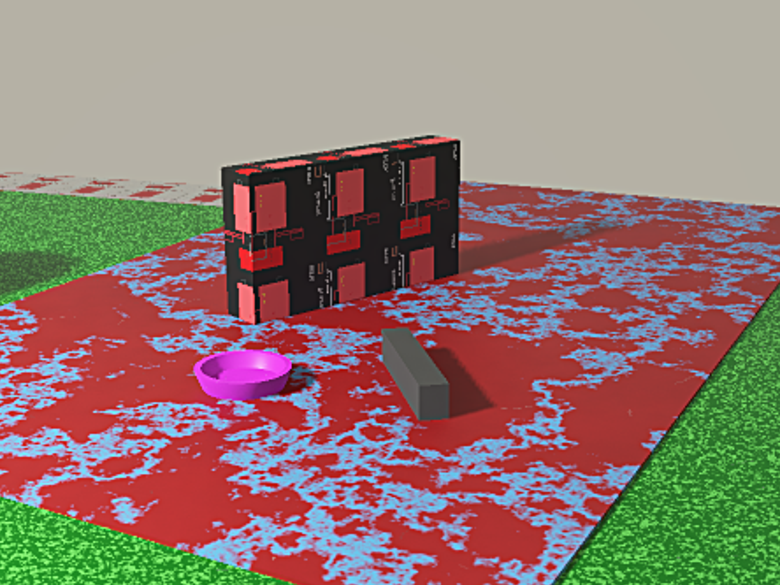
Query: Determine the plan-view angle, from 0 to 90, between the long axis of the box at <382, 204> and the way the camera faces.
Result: Roughly 49 deg
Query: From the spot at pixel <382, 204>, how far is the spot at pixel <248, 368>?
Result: Roughly 0.17 metres
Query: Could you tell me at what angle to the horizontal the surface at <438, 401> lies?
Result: Roughly 90 deg
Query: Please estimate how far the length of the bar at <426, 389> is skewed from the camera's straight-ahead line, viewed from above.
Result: Roughly 12 deg
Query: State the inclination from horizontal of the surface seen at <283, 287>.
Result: Roughly 90 deg
